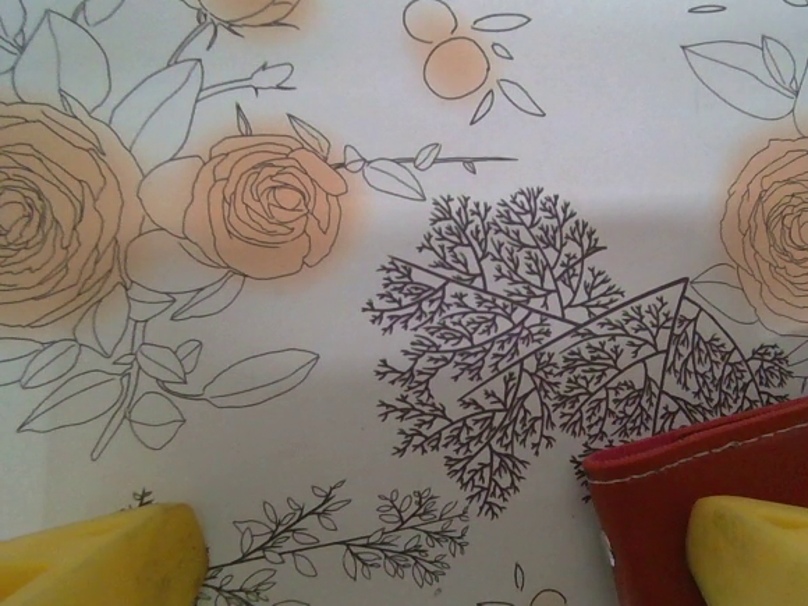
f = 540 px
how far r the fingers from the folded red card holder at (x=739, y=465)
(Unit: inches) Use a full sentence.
Distance from the claw tips to the folded red card holder at (x=739, y=465) is estimated at 1.9 inches.

